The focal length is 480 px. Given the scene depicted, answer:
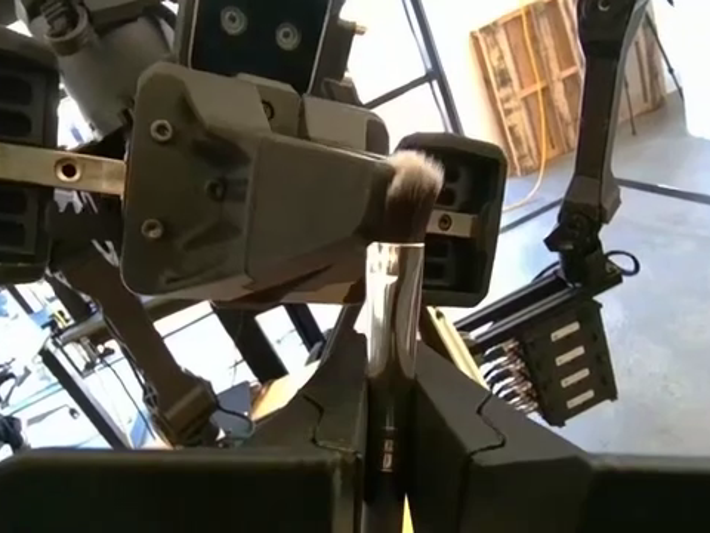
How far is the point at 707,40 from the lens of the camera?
3047 millimetres

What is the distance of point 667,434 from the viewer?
4.980 ft

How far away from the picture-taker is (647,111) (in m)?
3.846

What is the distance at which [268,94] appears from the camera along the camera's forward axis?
136 millimetres

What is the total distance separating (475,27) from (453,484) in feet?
12.045

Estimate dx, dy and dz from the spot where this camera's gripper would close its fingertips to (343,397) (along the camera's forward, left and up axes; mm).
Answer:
(-37, 6, 0)

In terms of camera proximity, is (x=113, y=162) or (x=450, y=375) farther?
(x=113, y=162)

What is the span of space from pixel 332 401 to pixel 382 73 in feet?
11.416

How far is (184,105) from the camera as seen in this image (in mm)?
118

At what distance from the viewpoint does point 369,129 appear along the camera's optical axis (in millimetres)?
146

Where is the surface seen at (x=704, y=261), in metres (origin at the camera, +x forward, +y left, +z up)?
(2.182, -1.546, 0.022)

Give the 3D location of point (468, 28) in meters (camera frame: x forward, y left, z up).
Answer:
(3.256, -0.754, 1.594)

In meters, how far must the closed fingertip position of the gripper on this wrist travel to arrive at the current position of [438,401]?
0.038

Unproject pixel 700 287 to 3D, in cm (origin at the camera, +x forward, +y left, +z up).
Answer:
(204.8, -143.4, -9.0)

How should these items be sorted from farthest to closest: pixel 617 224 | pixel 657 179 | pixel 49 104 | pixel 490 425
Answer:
1. pixel 657 179
2. pixel 617 224
3. pixel 49 104
4. pixel 490 425

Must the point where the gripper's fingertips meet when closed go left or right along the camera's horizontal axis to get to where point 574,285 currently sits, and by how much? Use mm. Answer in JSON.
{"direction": "right", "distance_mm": 324}

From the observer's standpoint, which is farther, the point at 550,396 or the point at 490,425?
the point at 550,396

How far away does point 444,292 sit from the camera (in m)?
0.190

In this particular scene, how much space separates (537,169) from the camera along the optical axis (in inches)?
143.54

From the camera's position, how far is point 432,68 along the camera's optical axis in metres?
3.270

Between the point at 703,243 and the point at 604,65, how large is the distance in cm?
220.6

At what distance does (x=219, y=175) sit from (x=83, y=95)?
12.2 centimetres

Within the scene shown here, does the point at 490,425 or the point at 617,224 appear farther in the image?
the point at 617,224

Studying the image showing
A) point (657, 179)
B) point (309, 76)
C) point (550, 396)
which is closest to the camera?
point (309, 76)

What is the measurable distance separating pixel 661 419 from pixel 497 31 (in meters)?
2.697

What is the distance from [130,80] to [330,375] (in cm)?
17.5

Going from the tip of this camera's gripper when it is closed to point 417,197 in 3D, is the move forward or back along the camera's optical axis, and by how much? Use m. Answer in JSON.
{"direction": "back", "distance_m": 0.033}
